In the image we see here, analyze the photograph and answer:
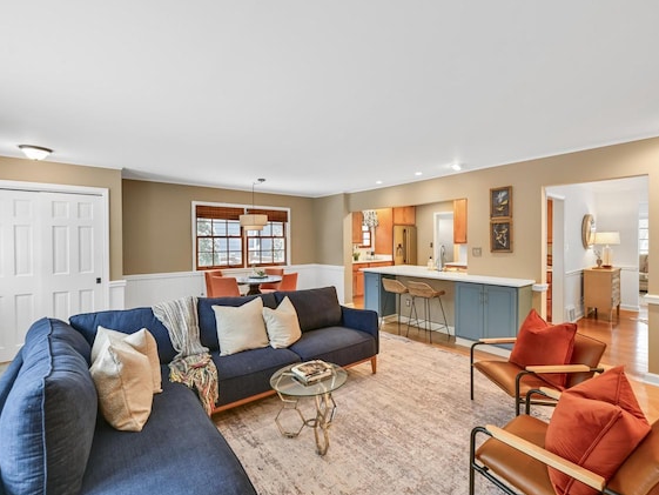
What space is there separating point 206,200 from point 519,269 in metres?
5.35

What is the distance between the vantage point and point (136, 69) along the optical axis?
205 cm

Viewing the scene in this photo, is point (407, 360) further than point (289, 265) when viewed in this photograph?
No

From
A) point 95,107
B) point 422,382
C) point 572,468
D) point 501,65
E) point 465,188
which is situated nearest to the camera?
point 572,468

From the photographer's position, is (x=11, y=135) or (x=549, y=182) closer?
(x=11, y=135)

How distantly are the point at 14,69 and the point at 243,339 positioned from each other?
2361 mm

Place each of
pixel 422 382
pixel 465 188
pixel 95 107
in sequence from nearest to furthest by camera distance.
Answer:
1. pixel 95 107
2. pixel 422 382
3. pixel 465 188

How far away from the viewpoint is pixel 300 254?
7674mm

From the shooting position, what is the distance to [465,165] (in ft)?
14.9

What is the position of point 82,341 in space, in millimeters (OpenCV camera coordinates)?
(-1634, 624, 2281)

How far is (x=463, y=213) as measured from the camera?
6.07m

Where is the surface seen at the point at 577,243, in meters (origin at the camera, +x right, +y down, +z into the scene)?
(4.40, -0.06, 5.84)

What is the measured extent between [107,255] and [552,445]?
5070mm

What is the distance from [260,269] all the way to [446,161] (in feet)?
12.4

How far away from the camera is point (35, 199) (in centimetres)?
418

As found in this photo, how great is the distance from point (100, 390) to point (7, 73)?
2.01 m

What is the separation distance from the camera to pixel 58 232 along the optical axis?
169 inches

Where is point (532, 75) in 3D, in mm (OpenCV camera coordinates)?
(1282, -1080, 2076)

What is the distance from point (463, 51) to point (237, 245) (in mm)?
5810

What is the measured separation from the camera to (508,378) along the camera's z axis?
2454mm

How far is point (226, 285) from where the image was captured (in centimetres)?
515

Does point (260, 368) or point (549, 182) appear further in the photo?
point (549, 182)

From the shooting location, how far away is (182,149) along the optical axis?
3870 mm
